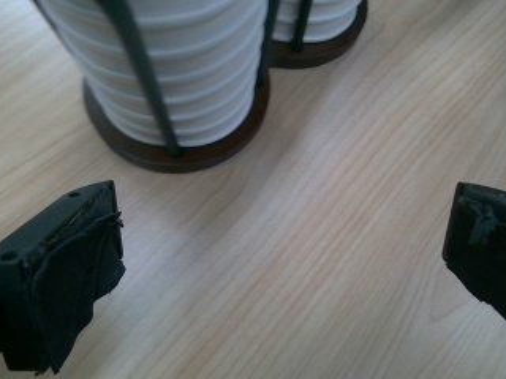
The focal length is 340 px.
<question>How much distance separates the camera from pixel (339, 341)?
A) 166 mm B) 78 mm</question>
<answer>A) 166 mm</answer>
<question>Which is at a greater distance from the camera, pixel (241, 321) or pixel (32, 98)?
A) pixel (241, 321) B) pixel (32, 98)</question>
<answer>B) pixel (32, 98)</answer>
<question>Pixel (223, 207) — depth?
A) 185 mm B) 84 mm</question>
<answer>A) 185 mm</answer>
<question>Estimate the distance from the camera to pixel (84, 264).
A) 427 mm B) 238 mm C) 132 mm D) 74 mm</question>
<answer>D) 74 mm</answer>
